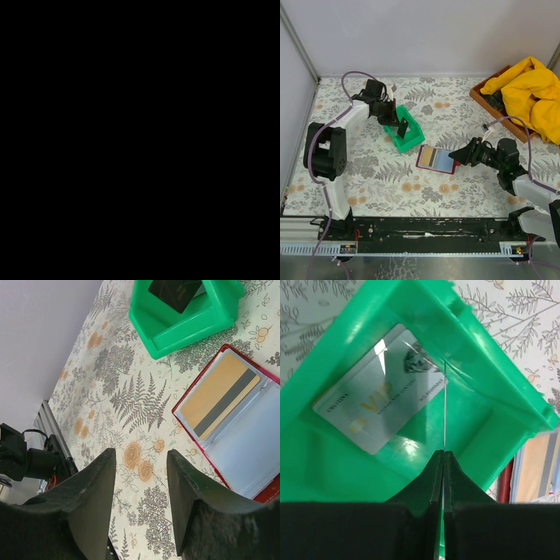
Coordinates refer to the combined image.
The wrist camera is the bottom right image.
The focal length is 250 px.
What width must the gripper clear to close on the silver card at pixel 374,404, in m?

0.058m

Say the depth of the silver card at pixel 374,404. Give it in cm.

18.5cm

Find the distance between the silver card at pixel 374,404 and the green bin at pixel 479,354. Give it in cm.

8.8cm

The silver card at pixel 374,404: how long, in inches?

3.3in

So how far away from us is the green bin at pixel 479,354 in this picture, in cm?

14.2cm

